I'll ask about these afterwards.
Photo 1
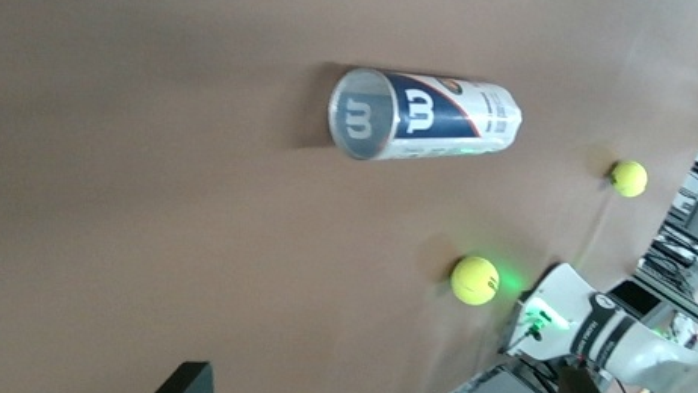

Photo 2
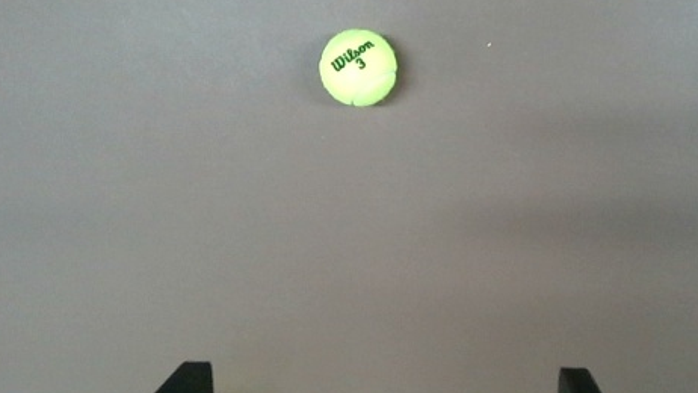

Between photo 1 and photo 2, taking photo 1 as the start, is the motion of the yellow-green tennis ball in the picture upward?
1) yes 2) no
1) yes

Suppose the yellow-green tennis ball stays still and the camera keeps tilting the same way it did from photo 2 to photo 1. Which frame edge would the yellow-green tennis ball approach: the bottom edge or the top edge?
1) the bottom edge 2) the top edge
1) the bottom edge

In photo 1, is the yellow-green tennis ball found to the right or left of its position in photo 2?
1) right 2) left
1) right

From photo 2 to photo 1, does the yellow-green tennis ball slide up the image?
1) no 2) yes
1) no

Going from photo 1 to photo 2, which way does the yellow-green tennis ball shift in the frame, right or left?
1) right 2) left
2) left

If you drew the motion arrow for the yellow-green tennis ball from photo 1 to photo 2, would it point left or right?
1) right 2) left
2) left

